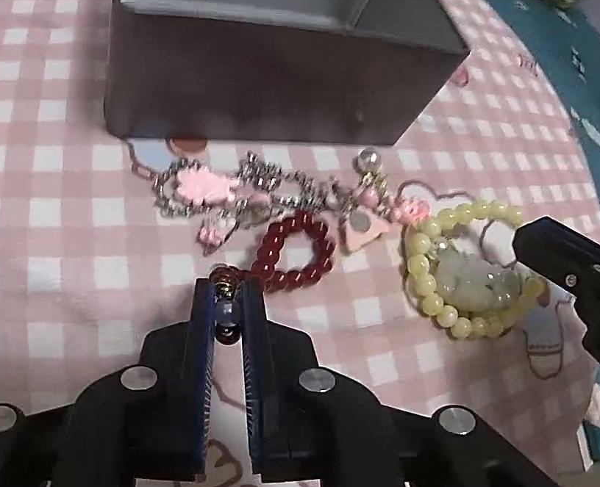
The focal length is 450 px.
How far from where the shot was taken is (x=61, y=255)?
0.479 ft

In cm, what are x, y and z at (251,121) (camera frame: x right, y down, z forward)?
(-1.9, -5.0, 18.2)

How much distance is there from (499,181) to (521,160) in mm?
36

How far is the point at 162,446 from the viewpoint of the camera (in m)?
0.066

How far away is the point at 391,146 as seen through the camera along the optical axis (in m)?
0.228

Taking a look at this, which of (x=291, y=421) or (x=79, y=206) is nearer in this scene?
(x=291, y=421)

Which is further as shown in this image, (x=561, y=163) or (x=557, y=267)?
(x=561, y=163)

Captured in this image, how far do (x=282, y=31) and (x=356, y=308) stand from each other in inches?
4.30

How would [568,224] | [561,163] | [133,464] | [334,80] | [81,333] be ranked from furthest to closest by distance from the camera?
[561,163], [568,224], [334,80], [81,333], [133,464]

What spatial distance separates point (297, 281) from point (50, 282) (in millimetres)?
92

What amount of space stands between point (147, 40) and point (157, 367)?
10.3 centimetres

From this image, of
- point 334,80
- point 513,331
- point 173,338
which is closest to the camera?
point 173,338

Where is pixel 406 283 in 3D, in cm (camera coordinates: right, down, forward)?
(4.7, 1.8, 19.6)

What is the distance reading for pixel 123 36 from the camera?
12.5 centimetres

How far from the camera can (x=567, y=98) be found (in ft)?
3.139

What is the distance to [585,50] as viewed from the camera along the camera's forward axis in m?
1.190

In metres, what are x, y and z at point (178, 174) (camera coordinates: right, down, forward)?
(-0.047, -0.026, 0.169)

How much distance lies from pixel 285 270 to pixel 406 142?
0.105 meters

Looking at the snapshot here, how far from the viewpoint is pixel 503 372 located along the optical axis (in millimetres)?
197

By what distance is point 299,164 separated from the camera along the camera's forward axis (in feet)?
0.659

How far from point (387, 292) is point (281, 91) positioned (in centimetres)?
9.4

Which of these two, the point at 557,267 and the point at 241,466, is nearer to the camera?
the point at 241,466

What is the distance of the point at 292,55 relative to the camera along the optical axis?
15.1cm
